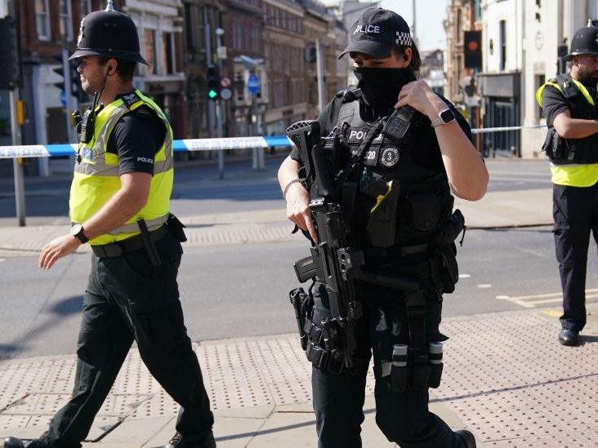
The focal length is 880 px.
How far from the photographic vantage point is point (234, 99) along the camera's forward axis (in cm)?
5543

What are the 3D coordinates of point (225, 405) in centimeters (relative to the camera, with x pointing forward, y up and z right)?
(515, -105, -42)

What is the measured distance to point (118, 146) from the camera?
4.03 metres

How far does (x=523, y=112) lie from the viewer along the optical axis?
1568 inches

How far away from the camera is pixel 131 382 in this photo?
5637 millimetres

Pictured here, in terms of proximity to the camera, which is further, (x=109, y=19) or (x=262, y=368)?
(x=262, y=368)

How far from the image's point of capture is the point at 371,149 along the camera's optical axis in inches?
132

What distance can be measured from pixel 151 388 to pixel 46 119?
31572 millimetres

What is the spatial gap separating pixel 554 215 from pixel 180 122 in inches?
1656

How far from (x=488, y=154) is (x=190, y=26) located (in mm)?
18939

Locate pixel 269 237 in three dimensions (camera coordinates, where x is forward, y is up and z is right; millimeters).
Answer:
(11591, -182, -379)

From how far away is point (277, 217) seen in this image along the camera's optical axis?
13.5 m

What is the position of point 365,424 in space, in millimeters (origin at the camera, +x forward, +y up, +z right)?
(4696, -1070, 355)

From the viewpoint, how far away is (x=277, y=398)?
5169mm

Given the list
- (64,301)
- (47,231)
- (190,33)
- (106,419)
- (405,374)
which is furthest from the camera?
(190,33)

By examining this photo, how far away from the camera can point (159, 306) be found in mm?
4154

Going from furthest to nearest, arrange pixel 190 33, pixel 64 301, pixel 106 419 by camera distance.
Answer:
pixel 190 33, pixel 64 301, pixel 106 419

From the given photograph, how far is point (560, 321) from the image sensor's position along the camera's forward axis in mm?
6432

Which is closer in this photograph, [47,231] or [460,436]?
[460,436]

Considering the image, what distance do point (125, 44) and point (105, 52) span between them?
4.5 inches

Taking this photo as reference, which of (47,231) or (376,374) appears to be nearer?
(376,374)

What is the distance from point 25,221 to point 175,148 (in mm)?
6519

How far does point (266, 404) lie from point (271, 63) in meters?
66.8
